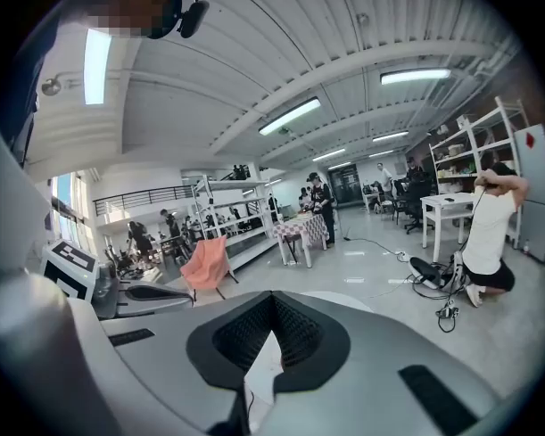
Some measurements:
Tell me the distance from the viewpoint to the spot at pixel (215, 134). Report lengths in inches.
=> 92.6
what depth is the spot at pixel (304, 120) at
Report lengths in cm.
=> 264.4
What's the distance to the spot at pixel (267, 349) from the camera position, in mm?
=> 324
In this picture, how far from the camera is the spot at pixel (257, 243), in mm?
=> 3741
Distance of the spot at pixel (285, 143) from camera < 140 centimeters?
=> no
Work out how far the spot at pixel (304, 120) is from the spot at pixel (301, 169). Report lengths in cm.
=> 241.8
